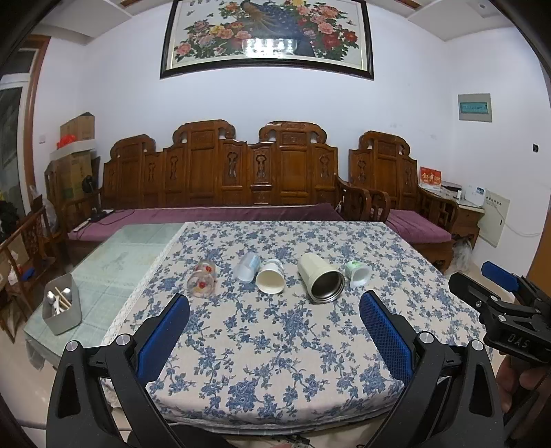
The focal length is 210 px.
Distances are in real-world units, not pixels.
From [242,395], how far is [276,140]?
62.24 inches

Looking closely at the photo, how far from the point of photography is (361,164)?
1.565 meters

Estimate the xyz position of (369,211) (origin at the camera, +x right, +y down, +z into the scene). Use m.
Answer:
(0.507, -0.120, 1.055)

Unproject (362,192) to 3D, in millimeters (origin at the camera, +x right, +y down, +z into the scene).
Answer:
(482, -231, 1087)

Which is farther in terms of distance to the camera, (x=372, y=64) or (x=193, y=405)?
(x=372, y=64)

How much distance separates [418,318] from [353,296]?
0.190 metres

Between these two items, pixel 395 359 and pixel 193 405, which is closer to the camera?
pixel 395 359

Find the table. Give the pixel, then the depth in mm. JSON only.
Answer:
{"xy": [276, 362], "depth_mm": 336}

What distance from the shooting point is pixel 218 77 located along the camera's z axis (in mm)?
1317

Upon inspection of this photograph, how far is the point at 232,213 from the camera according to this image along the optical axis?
1.404 metres

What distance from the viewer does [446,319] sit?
38.5cm

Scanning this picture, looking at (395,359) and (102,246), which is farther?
(102,246)

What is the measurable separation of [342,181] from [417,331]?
1266 millimetres

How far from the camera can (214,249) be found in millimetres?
725

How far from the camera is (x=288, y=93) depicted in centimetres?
140.0

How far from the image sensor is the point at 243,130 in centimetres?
150.3

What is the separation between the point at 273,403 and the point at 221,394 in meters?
0.087

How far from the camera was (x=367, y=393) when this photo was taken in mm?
262
